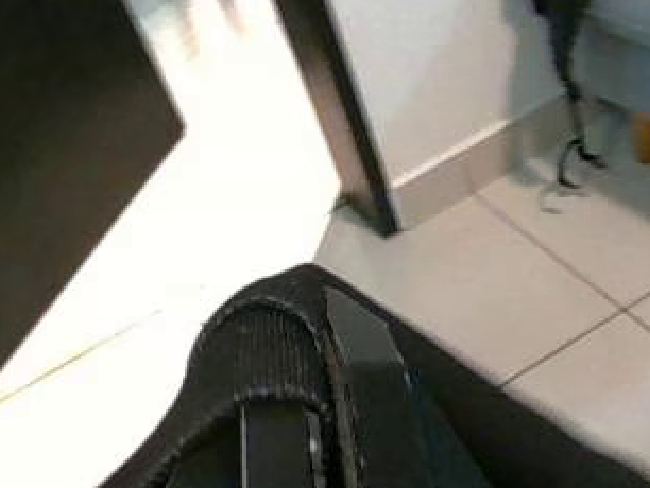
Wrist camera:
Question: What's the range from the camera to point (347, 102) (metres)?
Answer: 1.21 meters

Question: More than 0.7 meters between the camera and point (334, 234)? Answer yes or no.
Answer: yes

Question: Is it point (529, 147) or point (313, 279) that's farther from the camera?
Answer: point (529, 147)

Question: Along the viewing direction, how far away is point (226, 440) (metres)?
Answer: 0.08 meters

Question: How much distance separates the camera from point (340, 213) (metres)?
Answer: 1.45 meters

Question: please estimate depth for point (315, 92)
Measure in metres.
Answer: 1.28 meters

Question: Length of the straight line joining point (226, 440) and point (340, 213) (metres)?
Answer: 1.37 meters

